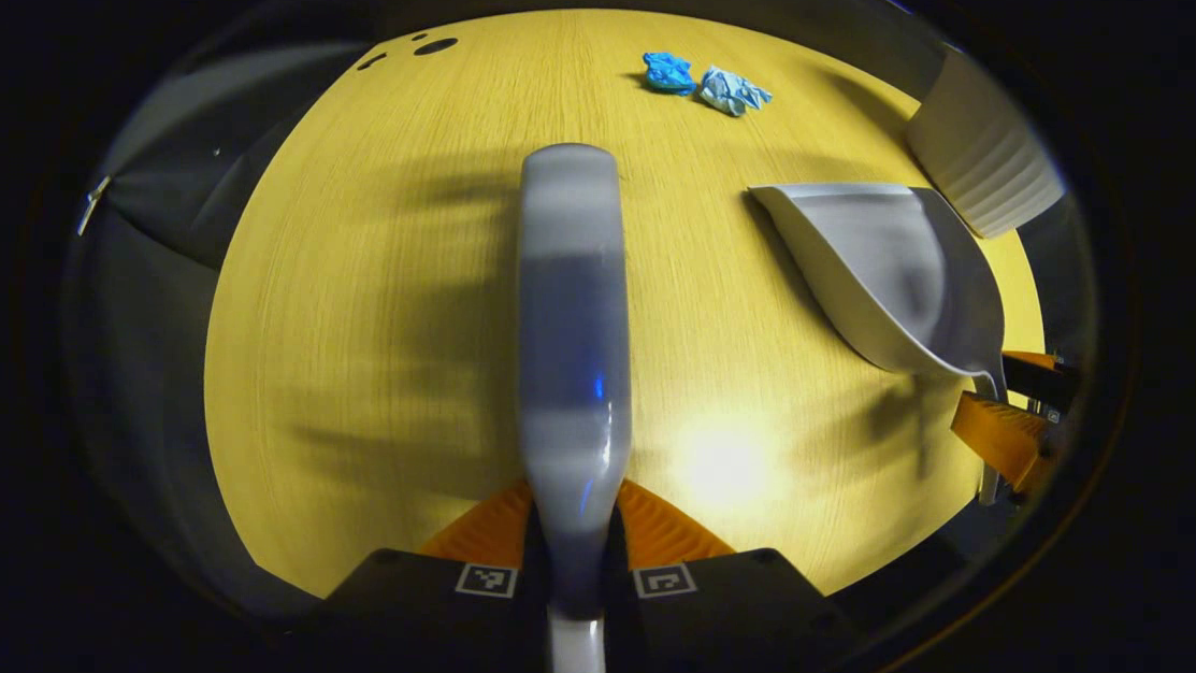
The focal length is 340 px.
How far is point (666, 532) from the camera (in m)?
0.089
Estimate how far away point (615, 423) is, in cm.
10.4
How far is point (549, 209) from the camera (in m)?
0.123
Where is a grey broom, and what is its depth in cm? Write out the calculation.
Location: (573, 341)
Endpoints: (519, 425), (630, 425)
Apparent span = 630 − 519 = 111 px
Actual span ≈ 3.5 cm
Depth = focal length × actual span ÷ apparent span = 340 × 3.5 ÷ 111 = 10.7 cm
